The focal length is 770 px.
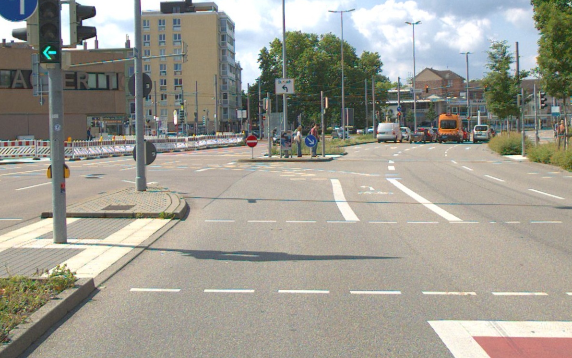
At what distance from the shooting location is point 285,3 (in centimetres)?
3884

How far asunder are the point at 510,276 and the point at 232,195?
11.1 metres

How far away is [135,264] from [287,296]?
2536 mm

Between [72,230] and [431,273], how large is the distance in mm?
5928

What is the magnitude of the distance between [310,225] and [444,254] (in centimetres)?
346

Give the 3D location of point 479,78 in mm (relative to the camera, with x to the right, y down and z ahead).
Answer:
(12384, -6132, 49597)

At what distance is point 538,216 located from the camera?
14.3 metres

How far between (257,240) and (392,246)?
1934mm

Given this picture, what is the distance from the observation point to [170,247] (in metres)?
10.6

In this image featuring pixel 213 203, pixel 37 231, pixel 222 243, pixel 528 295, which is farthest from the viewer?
pixel 213 203

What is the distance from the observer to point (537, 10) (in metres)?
49.3

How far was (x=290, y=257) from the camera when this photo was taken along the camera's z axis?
9637mm

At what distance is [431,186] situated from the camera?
21.5 meters

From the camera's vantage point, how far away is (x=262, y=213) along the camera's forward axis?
14807 millimetres

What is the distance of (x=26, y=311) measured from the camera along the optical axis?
6244 mm

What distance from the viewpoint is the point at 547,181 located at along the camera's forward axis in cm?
2311

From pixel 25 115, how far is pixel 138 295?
2111 inches

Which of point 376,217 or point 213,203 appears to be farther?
point 213,203

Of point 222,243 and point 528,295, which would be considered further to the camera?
point 222,243

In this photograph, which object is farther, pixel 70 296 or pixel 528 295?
pixel 528 295

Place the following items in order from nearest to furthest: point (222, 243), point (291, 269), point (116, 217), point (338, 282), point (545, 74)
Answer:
point (338, 282) < point (291, 269) < point (222, 243) < point (116, 217) < point (545, 74)

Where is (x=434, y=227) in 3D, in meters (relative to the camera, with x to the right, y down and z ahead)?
(2.44, 0.75, 12.81)

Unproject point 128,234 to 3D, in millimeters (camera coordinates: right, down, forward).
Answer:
(-2337, 786, 11560)
